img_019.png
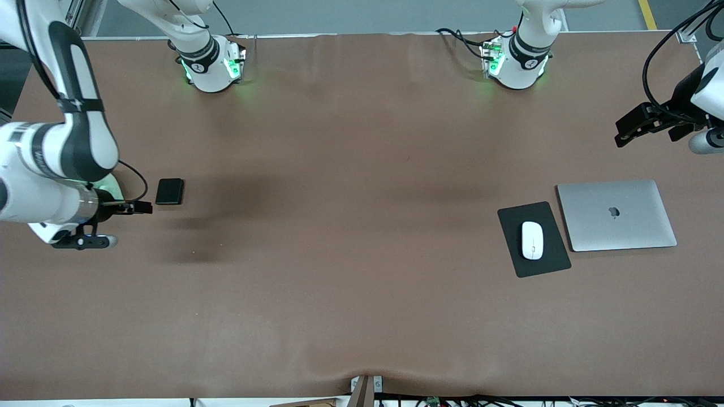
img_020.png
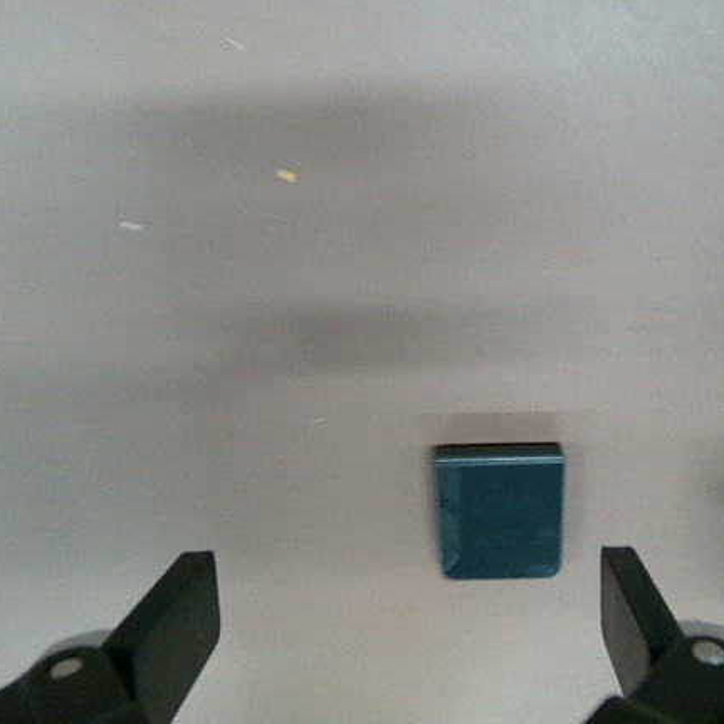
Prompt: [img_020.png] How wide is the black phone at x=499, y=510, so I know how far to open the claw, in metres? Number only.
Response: 0.071

